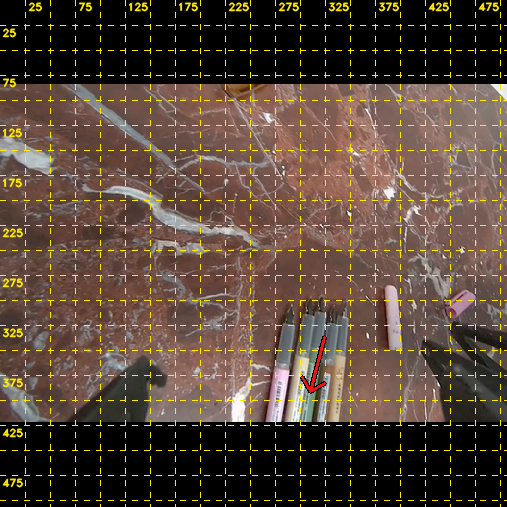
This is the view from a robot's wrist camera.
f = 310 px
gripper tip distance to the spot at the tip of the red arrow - 16.9 centimetres
